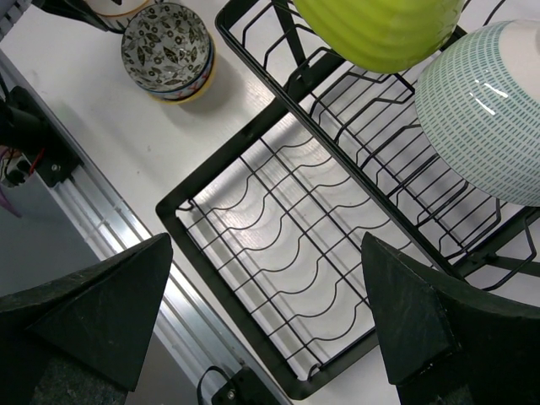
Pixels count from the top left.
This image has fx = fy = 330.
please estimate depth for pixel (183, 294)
Roughly 19 in from the viewpoint.
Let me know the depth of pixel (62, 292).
About 3 in from the camera.
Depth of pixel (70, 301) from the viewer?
Pixel (70, 301) sits about 3 in away.
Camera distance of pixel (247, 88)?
19 in or so.
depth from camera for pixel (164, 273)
Pixel (164, 273) sits about 6 in away.
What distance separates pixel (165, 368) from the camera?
About 18 in.
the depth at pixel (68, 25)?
Around 23 in.
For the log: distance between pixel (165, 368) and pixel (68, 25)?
About 24 in.
